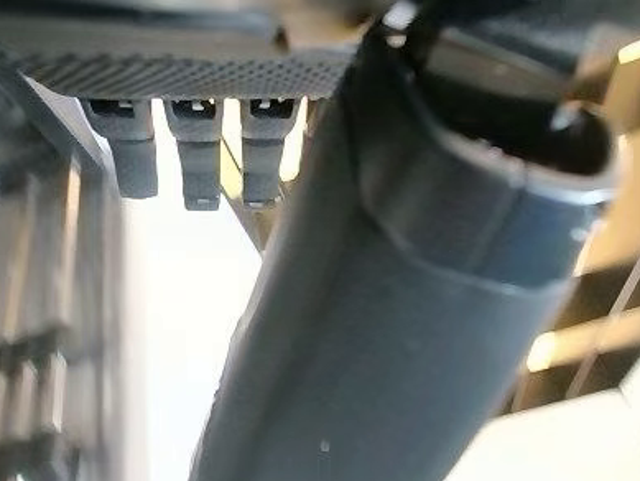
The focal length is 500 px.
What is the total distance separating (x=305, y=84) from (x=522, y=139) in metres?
0.036

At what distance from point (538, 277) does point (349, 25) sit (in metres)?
0.036

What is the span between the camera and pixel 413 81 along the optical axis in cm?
5.6

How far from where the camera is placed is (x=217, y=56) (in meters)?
0.066

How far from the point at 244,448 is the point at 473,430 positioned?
0.031m

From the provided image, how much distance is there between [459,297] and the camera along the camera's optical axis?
58 mm

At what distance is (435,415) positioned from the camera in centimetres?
6.5

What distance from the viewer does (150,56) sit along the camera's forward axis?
0.069m

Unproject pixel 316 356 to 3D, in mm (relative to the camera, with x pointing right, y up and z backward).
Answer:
(-1, -14, -62)

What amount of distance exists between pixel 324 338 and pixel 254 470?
0.085 ft

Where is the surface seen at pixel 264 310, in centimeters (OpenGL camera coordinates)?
(-0.8, -0.9, -6.5)

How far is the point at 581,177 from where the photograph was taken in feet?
0.187

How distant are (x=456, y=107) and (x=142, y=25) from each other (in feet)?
0.122

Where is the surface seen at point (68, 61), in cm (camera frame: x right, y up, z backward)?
(-3.8, 2.7, -7.1)

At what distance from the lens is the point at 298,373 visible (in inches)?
2.51

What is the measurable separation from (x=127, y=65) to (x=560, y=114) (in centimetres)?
5.9

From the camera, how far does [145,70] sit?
0.074m

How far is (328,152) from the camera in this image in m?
0.059
